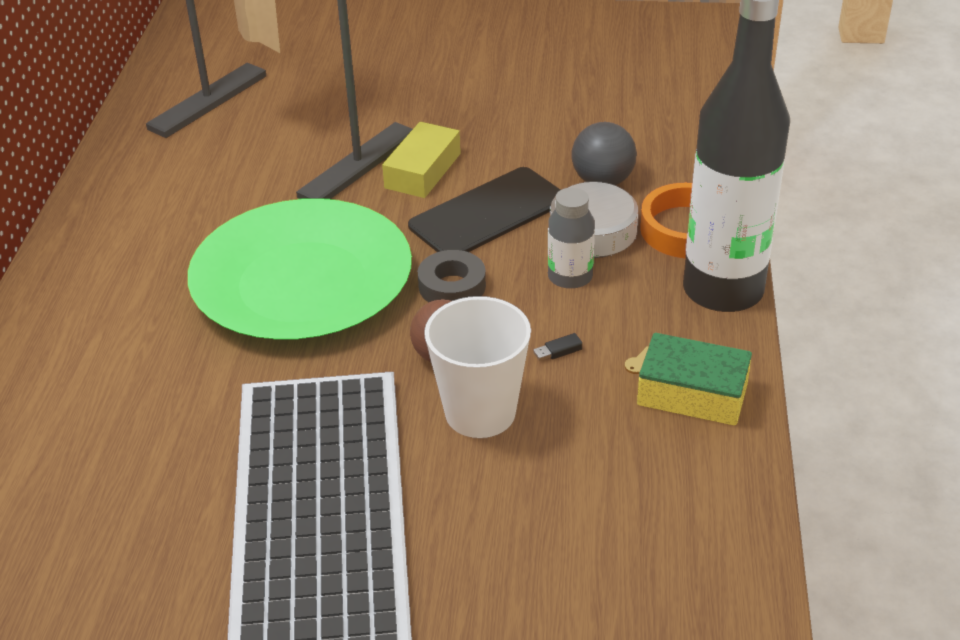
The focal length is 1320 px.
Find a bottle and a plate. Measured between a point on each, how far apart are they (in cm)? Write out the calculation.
Bottle: pixel (738, 172), depth ≈ 111.6 cm
Plate: pixel (299, 268), depth ≈ 127.3 cm
Offset in the image plane ≈ 39.8 cm
Depth offset = 127.3 - 111.6 = 15.7 cm
Straight-line distance = √(offset in the image plane² + depth offset²) = √(39.8² + 15.7²) = 42.8 cm
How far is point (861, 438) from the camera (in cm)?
211.8
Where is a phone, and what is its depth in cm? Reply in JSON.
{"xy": [485, 211], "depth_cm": 132.9}
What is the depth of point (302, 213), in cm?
131.8
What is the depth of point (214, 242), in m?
1.280
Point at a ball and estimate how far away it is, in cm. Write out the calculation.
Location: (604, 153)
Edge pixels: (572, 149), (636, 156)
Apparent span = √((636 - 572)² + (156 - 149)²) = 64 px
True span ≈ 6.5 cm
Depth = focal length × true span / apparent span = 1320 × 6.5 / 64 = 134.1 cm
